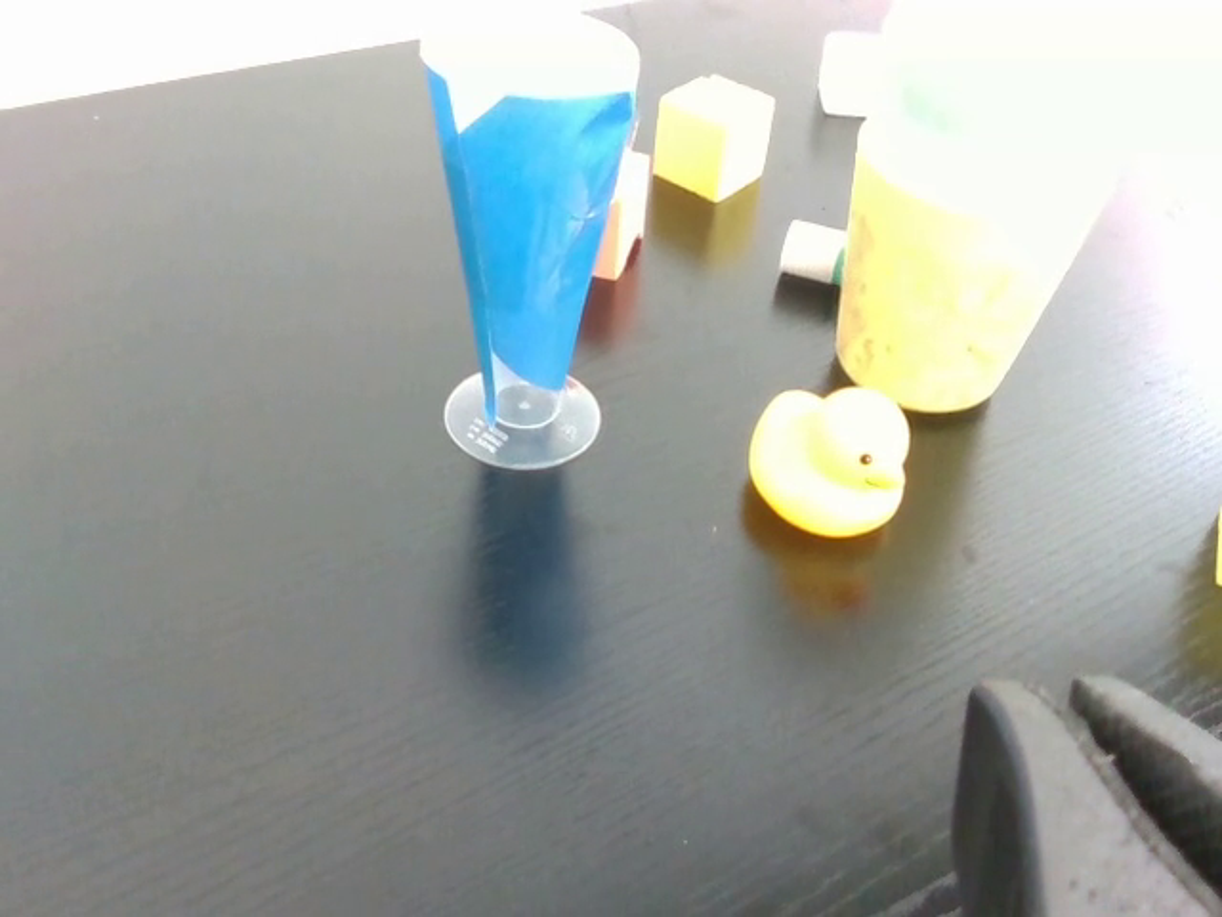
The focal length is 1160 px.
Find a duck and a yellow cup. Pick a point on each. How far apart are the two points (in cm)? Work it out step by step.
Duck: at (831, 461), depth ≈ 35.2 cm
Yellow cup: at (955, 287), depth ≈ 38.0 cm
Difference across the image ≈ 7.3 cm
Depth difference = 38.0 − 35.2 = 2.8 cm
Straight-line distance = √(difference across the image² + depth difference²) = √(7.3² + 2.8²) = 7.8 cm
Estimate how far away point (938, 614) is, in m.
0.35
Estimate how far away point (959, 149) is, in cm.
34.4
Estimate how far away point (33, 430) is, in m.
0.38
